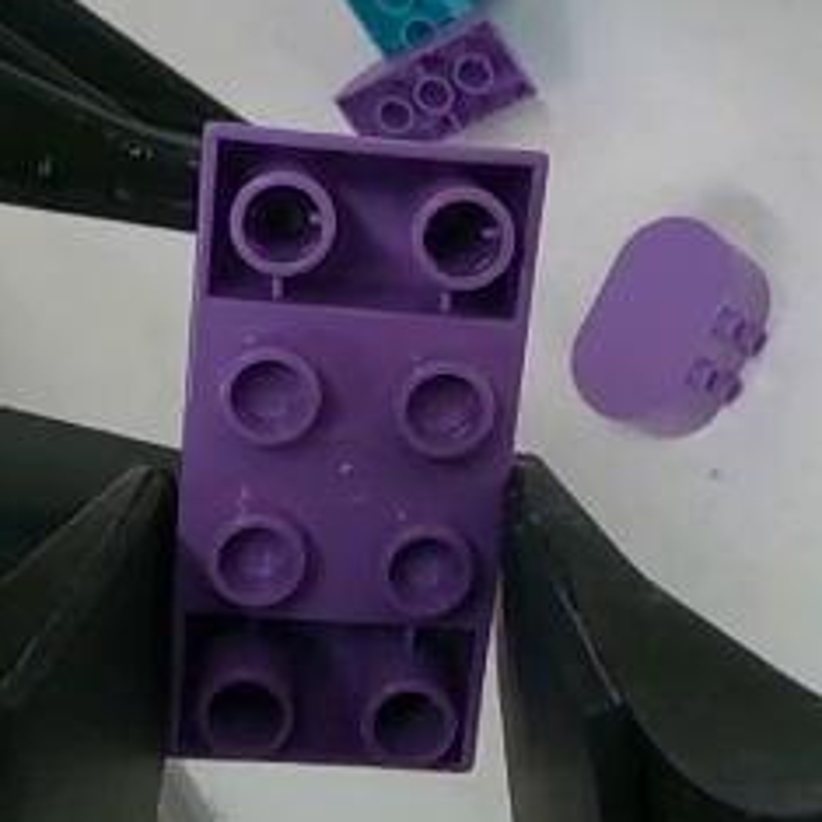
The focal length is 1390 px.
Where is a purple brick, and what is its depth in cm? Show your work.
Location: (362, 264)
Opposite edges: (328, 761), (376, 140)
Apparent span = √((376 − 328)² + (761 − 140)²) = 623 px
Physical span ≈ 6.1 cm
Distance = focal length × physical span ÷ apparent span = 1390 × 6.1 ÷ 623 = 13.6 cm
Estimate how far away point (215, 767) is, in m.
0.493
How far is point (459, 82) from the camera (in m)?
0.457
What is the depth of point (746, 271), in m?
0.402
